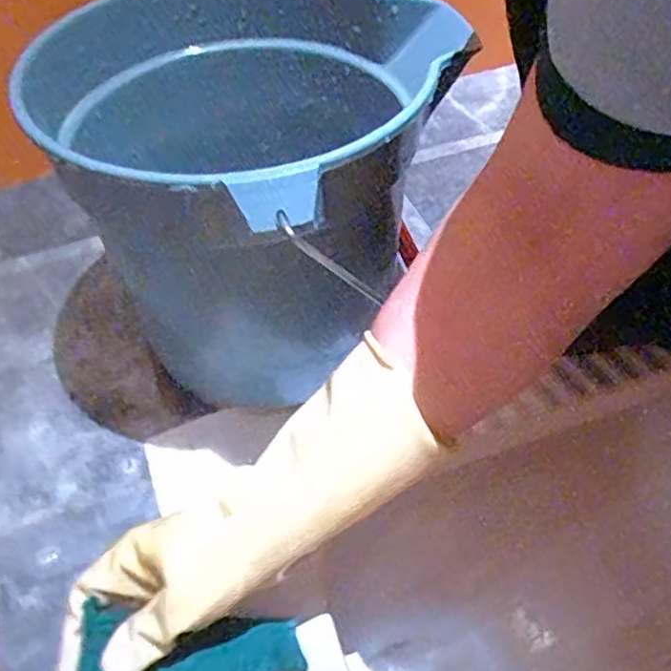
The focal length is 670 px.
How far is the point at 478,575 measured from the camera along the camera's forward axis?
58.6 centimetres

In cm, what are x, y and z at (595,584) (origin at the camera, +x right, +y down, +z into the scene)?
(21.9, 20.9, 57.0)

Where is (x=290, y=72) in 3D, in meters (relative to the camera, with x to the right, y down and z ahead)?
(-0.037, -0.217, 0.543)

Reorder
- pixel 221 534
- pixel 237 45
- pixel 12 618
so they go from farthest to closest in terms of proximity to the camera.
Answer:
pixel 237 45 > pixel 12 618 > pixel 221 534

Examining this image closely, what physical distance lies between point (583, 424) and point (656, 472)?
72 mm

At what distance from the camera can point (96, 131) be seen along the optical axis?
19.62 inches

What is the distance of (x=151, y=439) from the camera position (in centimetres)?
54.5

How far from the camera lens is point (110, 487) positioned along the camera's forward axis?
518mm

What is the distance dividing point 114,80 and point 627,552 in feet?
1.852

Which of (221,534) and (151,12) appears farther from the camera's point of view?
(151,12)

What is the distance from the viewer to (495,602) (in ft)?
1.904

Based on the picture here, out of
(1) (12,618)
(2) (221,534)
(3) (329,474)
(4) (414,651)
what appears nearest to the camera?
(3) (329,474)

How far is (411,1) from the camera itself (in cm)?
46.0

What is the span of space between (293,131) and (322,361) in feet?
0.654

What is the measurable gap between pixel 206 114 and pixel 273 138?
59 mm

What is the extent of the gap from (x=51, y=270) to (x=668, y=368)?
1.919 feet

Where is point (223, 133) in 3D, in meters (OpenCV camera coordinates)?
(-0.095, -0.173, 0.568)

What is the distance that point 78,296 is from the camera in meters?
0.651

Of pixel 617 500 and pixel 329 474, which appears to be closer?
pixel 329 474

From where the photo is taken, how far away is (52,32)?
45.1 cm

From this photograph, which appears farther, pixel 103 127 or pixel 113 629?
pixel 103 127

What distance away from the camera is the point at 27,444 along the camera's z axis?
549 mm

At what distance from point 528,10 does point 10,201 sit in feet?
1.777
